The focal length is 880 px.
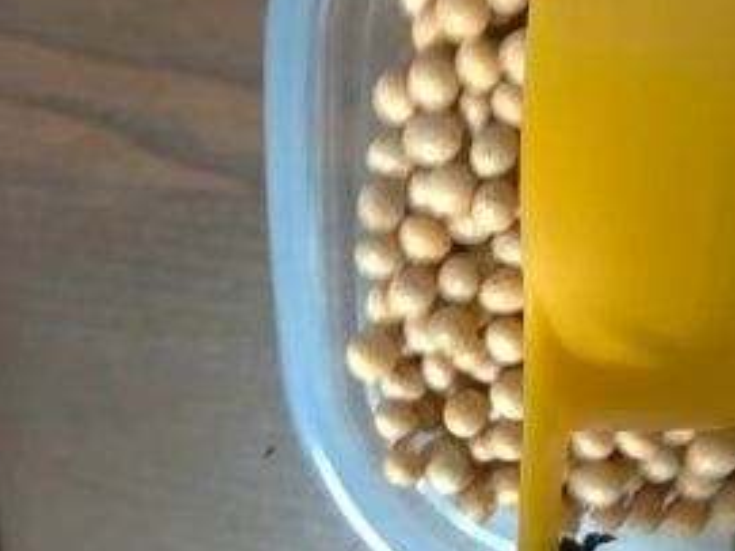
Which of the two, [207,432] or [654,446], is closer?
[654,446]

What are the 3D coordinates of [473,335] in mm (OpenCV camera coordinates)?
(15, 8, 121)

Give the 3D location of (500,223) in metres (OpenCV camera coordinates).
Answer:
(0.018, -0.007, 0.116)

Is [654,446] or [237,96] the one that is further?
[237,96]

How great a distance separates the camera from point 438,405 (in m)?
0.12

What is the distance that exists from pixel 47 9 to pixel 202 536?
13.6 centimetres

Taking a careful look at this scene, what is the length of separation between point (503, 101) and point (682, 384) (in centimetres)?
4.5

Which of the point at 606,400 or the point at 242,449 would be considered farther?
the point at 242,449

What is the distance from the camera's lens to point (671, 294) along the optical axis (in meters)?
0.09

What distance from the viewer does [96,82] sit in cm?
21.6

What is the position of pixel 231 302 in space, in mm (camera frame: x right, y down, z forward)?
(-31, 7, 217)

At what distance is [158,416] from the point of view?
23.9cm

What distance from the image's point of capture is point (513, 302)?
118 mm

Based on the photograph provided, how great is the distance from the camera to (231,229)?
211 mm

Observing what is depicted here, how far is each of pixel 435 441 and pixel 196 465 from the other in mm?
128

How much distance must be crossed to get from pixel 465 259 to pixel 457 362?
14 millimetres

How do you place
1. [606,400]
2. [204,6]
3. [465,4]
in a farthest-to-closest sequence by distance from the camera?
[204,6], [465,4], [606,400]

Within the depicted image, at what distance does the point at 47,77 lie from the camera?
221mm

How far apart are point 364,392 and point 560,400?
0.136 ft

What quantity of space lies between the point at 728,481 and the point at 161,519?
0.17 meters

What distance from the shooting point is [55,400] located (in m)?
0.25

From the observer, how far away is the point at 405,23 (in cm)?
11.3

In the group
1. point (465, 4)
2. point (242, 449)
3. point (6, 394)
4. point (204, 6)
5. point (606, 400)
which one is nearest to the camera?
point (606, 400)
